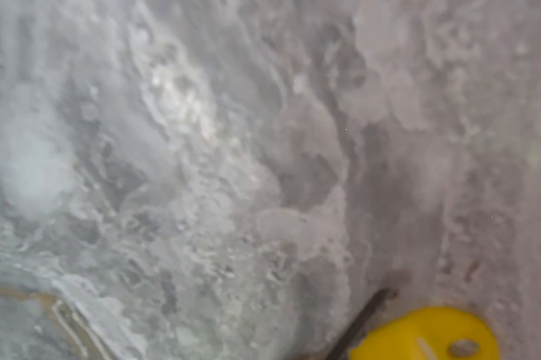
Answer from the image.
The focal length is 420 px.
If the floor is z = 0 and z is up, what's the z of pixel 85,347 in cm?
0.0
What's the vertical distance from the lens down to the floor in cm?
6.5
